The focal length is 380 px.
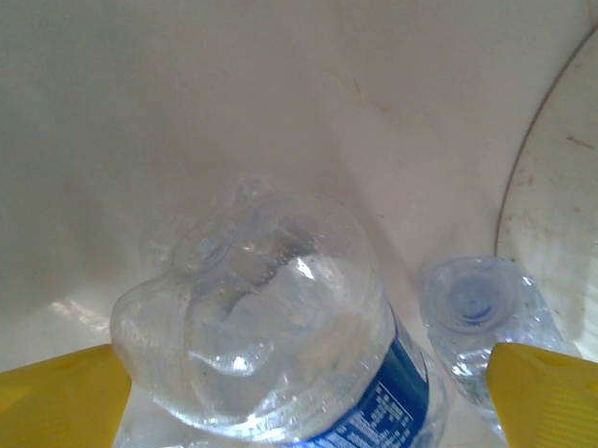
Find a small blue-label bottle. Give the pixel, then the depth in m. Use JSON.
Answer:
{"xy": [270, 347], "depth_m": 0.096}

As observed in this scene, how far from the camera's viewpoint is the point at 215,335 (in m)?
0.096

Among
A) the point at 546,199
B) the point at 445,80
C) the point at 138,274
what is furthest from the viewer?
the point at 546,199

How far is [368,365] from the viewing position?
0.316 ft

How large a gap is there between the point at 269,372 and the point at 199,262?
0.125 feet

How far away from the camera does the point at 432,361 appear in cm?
21.2

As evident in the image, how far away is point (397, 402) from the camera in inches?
4.01

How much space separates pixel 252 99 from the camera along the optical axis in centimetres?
10.9

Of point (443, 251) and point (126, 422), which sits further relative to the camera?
point (443, 251)

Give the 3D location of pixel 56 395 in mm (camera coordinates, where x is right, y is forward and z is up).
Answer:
(-45, 69, -32)

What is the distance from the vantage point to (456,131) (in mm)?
151

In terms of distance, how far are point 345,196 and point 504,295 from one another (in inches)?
2.93

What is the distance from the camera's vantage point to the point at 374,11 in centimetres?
11.6

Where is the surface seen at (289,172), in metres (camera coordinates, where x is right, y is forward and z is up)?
(-0.003, 0.123, 0.017)

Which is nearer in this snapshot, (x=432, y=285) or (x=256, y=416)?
(x=256, y=416)

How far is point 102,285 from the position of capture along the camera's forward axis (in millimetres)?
109

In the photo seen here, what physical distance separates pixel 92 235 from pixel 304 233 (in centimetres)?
6.3

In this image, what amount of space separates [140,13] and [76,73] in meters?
0.021
